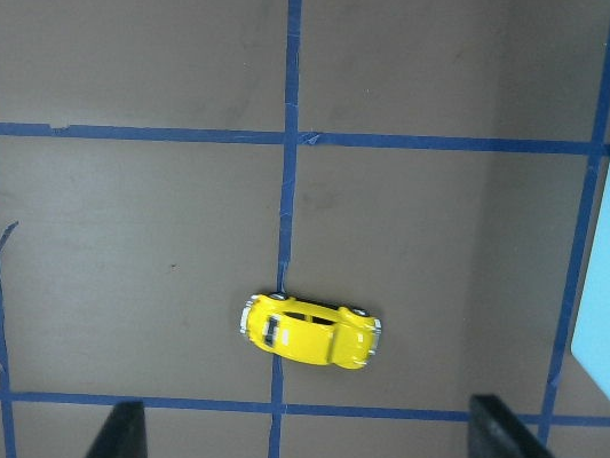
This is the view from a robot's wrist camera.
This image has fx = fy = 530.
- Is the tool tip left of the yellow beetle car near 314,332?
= Yes.
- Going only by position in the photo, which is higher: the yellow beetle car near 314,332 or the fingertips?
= The yellow beetle car near 314,332.
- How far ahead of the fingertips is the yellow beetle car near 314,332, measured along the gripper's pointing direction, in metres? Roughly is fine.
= 0.26
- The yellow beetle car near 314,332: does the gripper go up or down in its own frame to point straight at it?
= down
